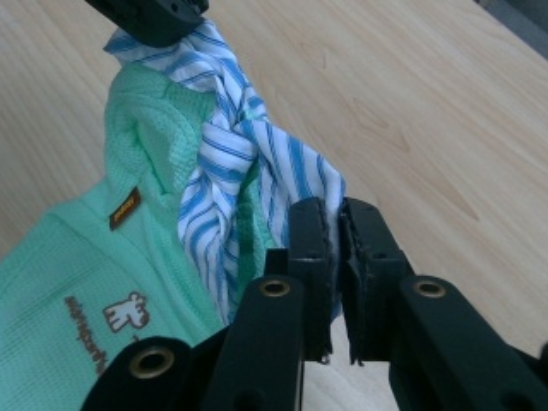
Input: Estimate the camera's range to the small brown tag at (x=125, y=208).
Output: The depth is 240 millimeters.
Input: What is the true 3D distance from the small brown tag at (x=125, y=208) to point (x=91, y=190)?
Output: About 30 millimeters.
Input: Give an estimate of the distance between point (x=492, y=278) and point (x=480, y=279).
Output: ~9 millimeters
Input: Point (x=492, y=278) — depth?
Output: It's 241 millimeters away.
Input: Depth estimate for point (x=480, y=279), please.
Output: Close to 240 millimeters.
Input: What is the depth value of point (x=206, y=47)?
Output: I'd say 117 millimeters.
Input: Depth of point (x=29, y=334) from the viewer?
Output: I'd say 213 millimeters.
